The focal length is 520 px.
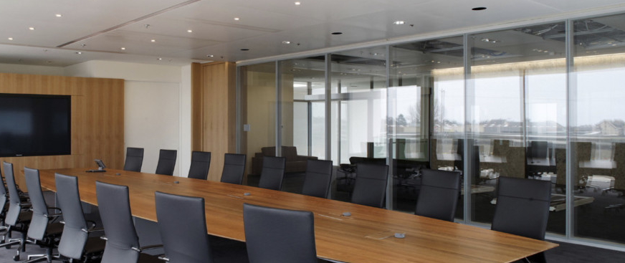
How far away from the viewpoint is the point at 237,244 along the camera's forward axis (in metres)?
6.20

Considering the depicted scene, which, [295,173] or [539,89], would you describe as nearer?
[539,89]

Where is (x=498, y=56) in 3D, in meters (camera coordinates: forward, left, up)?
(7.65, -2.55, 1.04)

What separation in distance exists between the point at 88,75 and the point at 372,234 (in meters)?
10.1

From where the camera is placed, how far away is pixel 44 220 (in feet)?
14.3

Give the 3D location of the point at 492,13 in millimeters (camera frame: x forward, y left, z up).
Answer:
(6823, -2198, 1470)

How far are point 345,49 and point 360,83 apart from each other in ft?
2.36

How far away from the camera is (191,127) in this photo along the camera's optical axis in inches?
479

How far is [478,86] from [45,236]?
6.07m

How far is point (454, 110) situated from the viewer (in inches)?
317

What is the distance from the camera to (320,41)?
8.91 metres

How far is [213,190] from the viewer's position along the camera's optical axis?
19.3ft

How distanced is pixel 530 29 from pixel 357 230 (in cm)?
488

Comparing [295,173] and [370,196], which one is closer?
[370,196]

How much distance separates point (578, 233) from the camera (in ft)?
23.0

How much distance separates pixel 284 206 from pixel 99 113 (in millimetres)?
8307

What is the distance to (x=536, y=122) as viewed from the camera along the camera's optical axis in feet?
23.9

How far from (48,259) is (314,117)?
6.33 meters

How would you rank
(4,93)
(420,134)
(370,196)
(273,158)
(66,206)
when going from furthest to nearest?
(4,93), (420,134), (273,158), (370,196), (66,206)

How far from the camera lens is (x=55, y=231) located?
182 inches

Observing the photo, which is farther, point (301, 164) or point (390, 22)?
point (301, 164)

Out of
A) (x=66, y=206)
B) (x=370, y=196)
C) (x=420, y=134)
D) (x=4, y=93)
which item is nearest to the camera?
(x=66, y=206)

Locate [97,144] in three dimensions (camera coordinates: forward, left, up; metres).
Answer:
(11.65, 5.07, -0.31)
